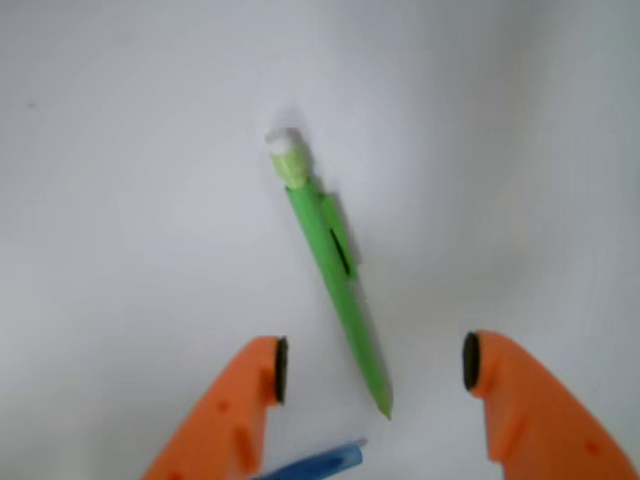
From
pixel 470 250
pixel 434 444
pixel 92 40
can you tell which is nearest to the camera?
pixel 92 40

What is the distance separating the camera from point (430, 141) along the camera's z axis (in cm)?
12.0

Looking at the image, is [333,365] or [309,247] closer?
[309,247]

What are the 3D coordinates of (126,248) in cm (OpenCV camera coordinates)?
(-5.1, 0.2, 10.1)

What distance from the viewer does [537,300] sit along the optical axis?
18.1cm

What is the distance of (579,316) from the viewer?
202 mm

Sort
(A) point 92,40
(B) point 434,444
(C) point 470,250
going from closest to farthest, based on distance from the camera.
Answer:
(A) point 92,40
(C) point 470,250
(B) point 434,444

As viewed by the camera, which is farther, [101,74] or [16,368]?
[16,368]

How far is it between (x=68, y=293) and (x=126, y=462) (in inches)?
3.08

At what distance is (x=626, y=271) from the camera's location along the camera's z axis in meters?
0.197

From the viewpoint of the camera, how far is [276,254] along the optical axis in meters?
0.118

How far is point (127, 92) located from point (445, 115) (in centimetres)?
8.8

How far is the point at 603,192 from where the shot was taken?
0.531ft

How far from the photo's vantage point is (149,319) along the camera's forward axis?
11.3 cm

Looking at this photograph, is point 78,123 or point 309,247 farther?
point 309,247

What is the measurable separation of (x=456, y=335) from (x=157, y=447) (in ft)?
0.433

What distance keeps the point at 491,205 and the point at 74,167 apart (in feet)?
0.432

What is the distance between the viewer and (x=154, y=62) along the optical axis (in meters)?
0.086

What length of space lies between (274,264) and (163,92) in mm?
56

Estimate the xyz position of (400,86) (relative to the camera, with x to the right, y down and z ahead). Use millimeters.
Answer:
(23, -44, 109)

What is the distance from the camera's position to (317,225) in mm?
111

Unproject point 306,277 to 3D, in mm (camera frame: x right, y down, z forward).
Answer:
(-4, 13, 127)

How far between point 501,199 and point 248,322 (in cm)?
10.3
